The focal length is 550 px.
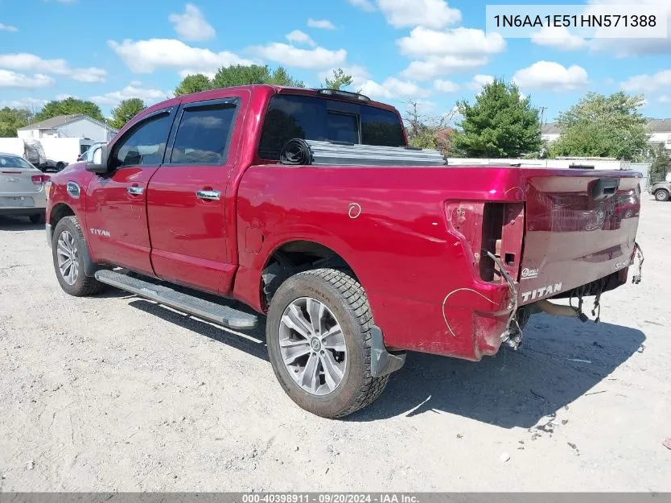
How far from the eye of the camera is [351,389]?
3.26m

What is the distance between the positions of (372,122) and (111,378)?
121 inches

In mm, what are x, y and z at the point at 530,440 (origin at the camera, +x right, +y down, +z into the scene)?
(1180, 1144, 3311)

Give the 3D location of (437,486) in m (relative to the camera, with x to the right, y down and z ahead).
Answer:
(0.53, 1.22, 2.85)

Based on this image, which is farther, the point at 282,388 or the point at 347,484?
the point at 282,388

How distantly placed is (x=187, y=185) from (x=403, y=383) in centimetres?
225

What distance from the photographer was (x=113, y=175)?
528 cm

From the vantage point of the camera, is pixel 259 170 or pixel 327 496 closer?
pixel 327 496

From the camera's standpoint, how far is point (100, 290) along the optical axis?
20.5 ft

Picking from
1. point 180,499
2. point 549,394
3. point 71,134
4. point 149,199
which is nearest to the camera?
point 180,499

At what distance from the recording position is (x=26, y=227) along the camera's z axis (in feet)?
40.8

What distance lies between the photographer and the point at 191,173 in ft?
14.1

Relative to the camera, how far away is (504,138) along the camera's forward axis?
35.1 meters

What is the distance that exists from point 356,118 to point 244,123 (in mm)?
1193

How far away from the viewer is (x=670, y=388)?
13.2 feet

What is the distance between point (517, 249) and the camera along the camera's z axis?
270 centimetres

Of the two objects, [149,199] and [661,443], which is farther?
[149,199]

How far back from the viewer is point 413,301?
296 cm

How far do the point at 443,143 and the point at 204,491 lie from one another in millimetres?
33842

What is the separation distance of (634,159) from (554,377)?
5336 centimetres

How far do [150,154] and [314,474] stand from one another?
3.32 meters

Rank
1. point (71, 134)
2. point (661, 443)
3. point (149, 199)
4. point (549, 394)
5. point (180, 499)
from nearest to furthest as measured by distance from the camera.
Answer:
point (180, 499) < point (661, 443) < point (549, 394) < point (149, 199) < point (71, 134)

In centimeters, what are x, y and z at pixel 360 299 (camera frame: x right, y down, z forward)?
(15, 29, 326)
